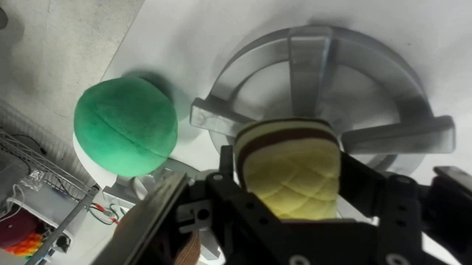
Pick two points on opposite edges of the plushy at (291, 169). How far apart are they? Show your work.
True size ≈ 5.2 cm
Edge pixels: (235, 169), (340, 169)
Size in pixels = 340 - 235 = 105 px
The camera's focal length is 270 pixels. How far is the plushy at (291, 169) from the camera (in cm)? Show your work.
Depth = focal length * true size / size in pixels = 270 * 5.2 / 105 = 13.4 cm
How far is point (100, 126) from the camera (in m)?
0.162
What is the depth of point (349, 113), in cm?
16.2
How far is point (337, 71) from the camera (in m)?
0.147
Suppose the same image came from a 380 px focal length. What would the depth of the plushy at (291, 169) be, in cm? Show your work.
Depth = focal length * true size / size in pixels = 380 * 5.2 / 105 = 18.8 cm
